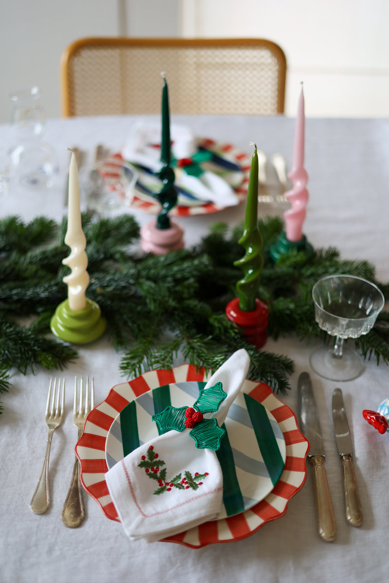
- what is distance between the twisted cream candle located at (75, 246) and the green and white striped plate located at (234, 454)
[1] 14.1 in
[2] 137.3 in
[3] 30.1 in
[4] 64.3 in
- [1]
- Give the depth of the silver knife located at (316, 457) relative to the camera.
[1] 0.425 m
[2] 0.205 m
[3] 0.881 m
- [3]
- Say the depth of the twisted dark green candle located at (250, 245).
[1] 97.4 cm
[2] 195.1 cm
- [1]
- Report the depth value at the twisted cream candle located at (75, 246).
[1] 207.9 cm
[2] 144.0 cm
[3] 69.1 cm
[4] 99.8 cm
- [4]
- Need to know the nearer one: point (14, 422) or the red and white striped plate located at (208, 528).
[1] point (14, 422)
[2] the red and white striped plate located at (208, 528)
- [2]
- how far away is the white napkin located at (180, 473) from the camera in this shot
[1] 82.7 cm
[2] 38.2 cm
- [1]
